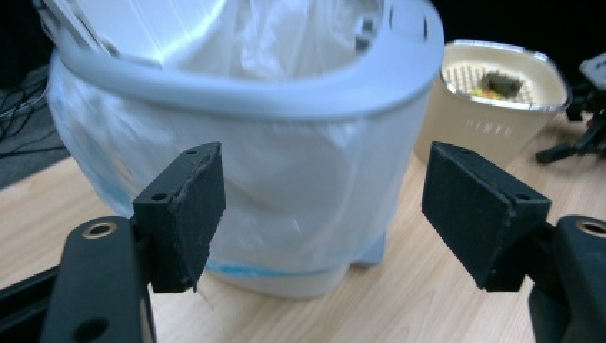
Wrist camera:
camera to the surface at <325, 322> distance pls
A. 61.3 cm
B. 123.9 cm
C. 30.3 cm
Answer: C
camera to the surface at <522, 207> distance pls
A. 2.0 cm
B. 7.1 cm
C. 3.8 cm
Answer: B
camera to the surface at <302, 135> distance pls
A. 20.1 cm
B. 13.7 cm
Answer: B
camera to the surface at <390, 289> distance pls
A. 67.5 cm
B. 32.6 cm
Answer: B
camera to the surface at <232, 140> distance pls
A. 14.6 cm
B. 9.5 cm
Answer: A
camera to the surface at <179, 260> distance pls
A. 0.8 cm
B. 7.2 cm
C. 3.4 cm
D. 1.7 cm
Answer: B
